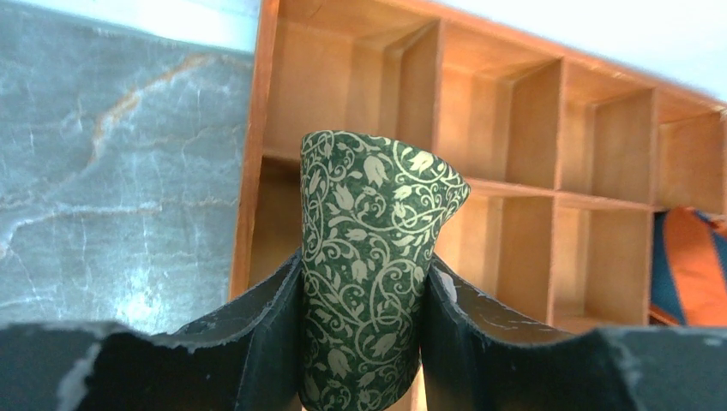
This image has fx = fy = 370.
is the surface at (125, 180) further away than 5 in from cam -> yep
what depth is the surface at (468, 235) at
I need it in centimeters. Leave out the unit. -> 24.1
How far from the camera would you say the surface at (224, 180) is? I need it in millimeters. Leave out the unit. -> 192
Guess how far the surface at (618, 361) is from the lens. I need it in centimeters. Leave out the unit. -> 3.2
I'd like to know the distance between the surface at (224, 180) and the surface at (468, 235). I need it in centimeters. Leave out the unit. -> 15.1
